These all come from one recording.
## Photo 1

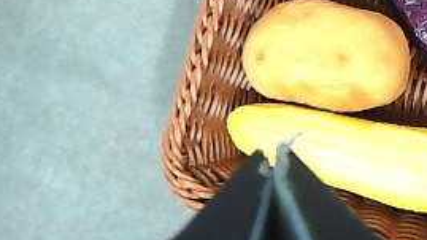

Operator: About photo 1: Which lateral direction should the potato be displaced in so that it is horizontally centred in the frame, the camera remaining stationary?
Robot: left
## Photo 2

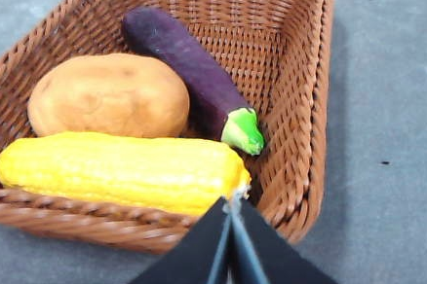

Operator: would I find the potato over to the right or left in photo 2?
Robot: left
